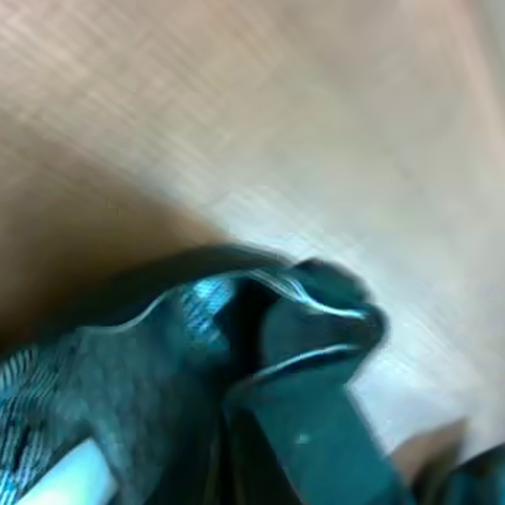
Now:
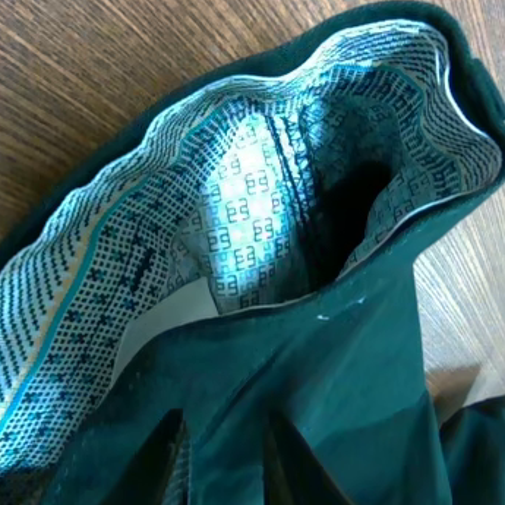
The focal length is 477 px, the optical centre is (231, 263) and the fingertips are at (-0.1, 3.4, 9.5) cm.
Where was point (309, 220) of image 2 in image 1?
[200, 350]
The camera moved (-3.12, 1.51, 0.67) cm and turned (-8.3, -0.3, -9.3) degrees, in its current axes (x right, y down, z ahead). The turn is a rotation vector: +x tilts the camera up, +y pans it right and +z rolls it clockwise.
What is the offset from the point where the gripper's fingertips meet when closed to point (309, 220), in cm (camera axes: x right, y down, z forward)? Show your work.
In image 1: (200, 350)
Lens distortion: small
Corrected for the turn = (200, 350) rotated by (8.3, 0.3, 9.3) degrees = (195, 274)
Parallax in x = 195 - 309 = -114 px
Pixels from centre = 195 - 231 = -36 px
Depth = (focal length * move right - pixels from centre * move ahead) / parallax = (477 * (-3.12) - (-36) * 0.67) / (-114) = (-1488.24 - (-24.12)) / (-114) = -1464.12 / (-114) = 12.8 cm
Right of the camera = (x - centre x) * depth / focal length = (309 - 231) * 12.8 / 477 = 2.1 cm
Down from the camera = (y - centre y) * depth / focal length = (220 - 263) * 12.8 / 477 = -1.2 cm
From the fingertips = (right, down, depth) - fingertips = (2.1, -1.2, 12.8) - (-0.1, 3.4, 9.5) = (2.2, -4.6, 3.3) cm
Is that point where the fingertips would close? no
